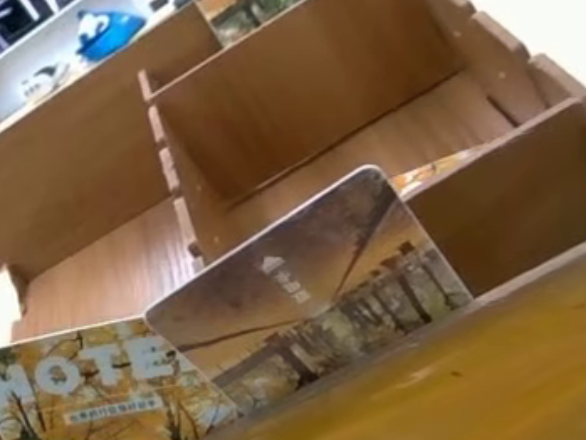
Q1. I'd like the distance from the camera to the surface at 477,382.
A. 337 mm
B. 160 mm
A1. B

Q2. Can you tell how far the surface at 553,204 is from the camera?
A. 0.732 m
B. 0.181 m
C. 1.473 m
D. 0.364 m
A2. B

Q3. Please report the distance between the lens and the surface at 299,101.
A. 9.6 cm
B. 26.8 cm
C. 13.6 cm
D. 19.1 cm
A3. B

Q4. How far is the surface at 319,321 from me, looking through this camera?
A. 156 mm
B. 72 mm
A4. A

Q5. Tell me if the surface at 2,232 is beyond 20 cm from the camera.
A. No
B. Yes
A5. B

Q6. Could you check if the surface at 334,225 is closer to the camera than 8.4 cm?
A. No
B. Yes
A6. A

